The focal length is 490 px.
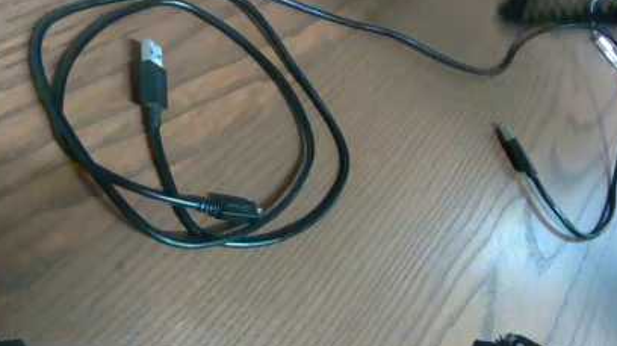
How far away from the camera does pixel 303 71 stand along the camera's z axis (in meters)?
0.303

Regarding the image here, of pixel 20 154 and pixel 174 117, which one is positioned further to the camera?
pixel 174 117

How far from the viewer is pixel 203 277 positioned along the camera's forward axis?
217 millimetres

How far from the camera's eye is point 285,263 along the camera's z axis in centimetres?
24.5

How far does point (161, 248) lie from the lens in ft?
0.689

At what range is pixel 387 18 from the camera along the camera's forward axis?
1.226 feet

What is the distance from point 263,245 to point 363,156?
3.82 inches

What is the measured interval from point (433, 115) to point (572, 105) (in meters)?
0.211

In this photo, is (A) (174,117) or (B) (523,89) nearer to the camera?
(A) (174,117)

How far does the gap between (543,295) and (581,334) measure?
0.144 ft

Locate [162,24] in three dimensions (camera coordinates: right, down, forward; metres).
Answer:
(-0.077, -0.078, 0.254)

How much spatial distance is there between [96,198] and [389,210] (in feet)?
0.562

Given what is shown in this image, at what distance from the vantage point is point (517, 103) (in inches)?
17.25

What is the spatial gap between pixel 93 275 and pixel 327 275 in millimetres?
119

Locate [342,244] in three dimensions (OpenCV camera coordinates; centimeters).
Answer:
(1.8, 3.9, 27.1)

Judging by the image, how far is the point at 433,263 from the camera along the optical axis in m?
0.307

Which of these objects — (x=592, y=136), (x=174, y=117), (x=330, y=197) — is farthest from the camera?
(x=592, y=136)

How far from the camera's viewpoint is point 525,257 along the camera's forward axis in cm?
36.4

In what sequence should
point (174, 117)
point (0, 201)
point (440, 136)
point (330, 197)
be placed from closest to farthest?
point (0, 201)
point (174, 117)
point (330, 197)
point (440, 136)

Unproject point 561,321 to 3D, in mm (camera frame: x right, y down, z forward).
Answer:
(177, 105, 362)

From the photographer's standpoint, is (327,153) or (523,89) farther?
(523,89)

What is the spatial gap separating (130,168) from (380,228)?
0.148m

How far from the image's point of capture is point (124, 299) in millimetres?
193
